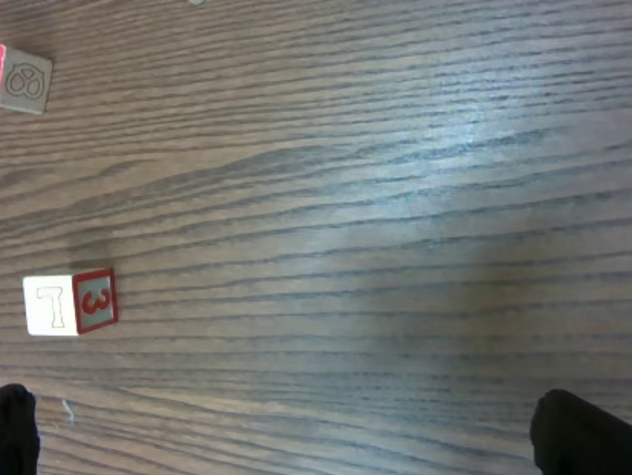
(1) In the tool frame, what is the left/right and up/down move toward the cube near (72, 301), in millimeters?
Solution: left 107 millimeters / down 56 millimeters
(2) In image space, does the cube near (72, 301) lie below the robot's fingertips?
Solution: no
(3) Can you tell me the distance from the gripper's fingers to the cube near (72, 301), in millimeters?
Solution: 175 millimeters
